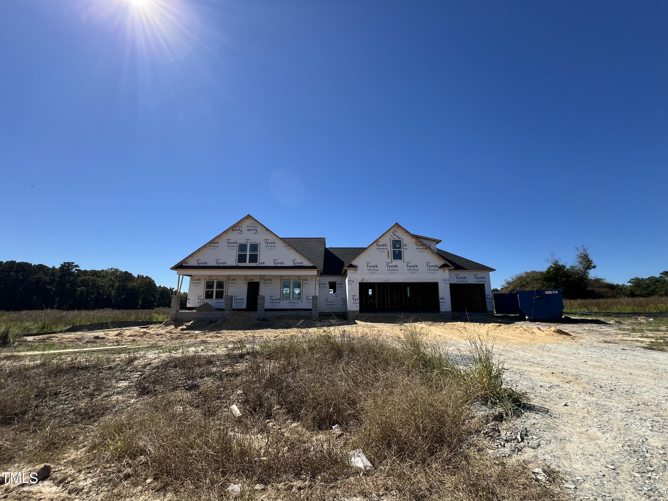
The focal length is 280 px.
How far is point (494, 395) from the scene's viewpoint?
4.55 metres

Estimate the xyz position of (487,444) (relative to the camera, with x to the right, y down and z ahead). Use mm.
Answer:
(1918, 2431, 3441)

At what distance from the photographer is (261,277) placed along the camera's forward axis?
70.6ft

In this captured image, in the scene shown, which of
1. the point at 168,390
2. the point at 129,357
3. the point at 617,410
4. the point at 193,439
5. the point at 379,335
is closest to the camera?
the point at 193,439

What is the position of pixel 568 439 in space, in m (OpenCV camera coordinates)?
(2.93, 2.36, 3.44)

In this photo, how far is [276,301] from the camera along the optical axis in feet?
70.9

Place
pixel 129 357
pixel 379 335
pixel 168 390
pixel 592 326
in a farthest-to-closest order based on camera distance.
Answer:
pixel 592 326
pixel 379 335
pixel 129 357
pixel 168 390

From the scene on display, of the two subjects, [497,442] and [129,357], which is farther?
[129,357]

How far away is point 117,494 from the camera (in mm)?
2998

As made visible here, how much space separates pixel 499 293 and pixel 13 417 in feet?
84.7

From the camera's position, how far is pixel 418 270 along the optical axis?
20.7m

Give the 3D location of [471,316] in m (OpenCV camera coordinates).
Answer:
(10.23, 4.93, 20.47)

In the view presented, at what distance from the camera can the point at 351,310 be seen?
20.2m

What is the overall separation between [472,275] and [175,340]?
2096 cm

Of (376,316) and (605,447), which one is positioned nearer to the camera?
(605,447)

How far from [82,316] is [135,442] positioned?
72.9 feet

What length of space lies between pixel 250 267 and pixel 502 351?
57.4ft

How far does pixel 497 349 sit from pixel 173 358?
1012cm

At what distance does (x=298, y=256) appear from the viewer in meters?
21.7

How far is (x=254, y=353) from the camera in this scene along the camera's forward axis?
7.84 metres

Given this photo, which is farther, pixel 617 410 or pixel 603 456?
pixel 617 410

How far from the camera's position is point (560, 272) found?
3766cm

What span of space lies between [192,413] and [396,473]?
10.8 feet
